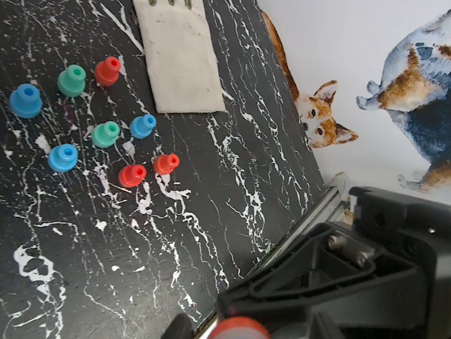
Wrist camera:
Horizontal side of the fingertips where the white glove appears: left
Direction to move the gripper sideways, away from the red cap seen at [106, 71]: right.
